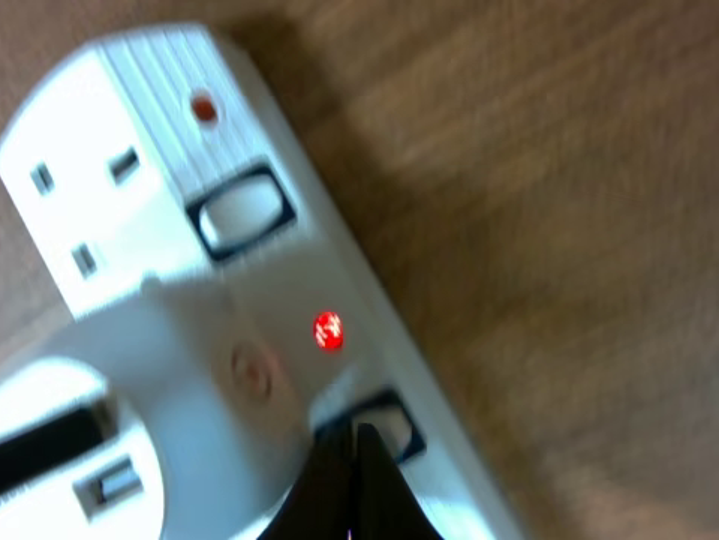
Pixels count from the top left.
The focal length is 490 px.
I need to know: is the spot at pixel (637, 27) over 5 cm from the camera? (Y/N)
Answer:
Y
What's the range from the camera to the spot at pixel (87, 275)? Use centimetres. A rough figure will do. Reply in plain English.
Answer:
The spot at pixel (87, 275) is at a depth of 11 cm.
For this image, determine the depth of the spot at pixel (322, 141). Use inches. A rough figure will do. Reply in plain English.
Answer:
The z-distance from the camera to the spot at pixel (322, 141) is 5 in.
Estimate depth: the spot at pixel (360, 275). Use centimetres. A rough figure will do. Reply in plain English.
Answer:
The distance between the lens and the spot at pixel (360, 275) is 11 cm.
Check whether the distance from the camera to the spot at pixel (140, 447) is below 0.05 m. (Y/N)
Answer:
N
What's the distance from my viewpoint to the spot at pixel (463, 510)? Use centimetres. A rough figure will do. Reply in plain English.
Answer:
From where the picture was taken, the spot at pixel (463, 510) is about 10 cm away.
